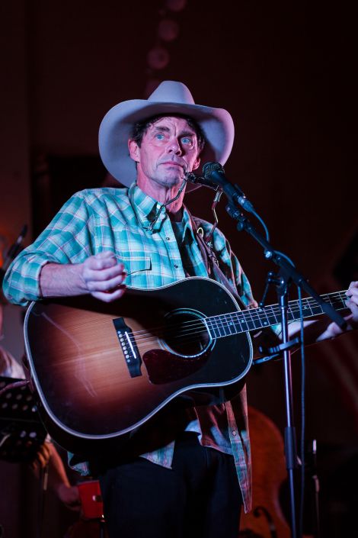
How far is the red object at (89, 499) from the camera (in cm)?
348.2
